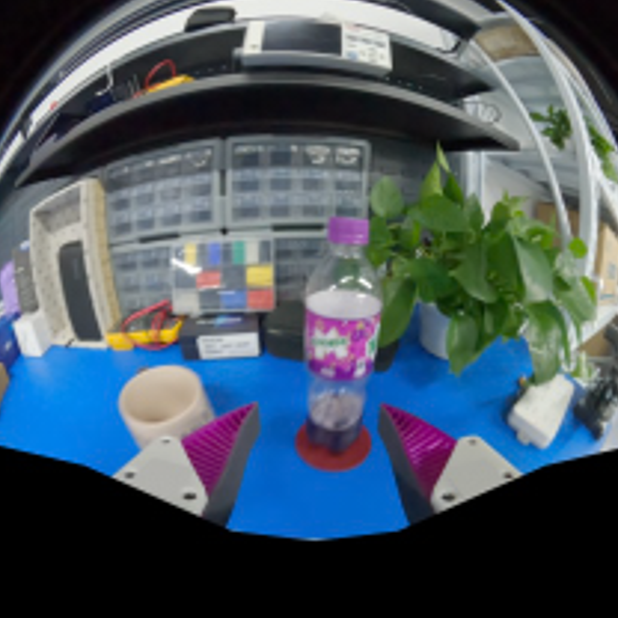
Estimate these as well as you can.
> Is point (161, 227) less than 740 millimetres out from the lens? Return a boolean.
true
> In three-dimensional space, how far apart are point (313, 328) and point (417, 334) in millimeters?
About 377 millimetres.
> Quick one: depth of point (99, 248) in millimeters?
I'd say 379 millimetres.
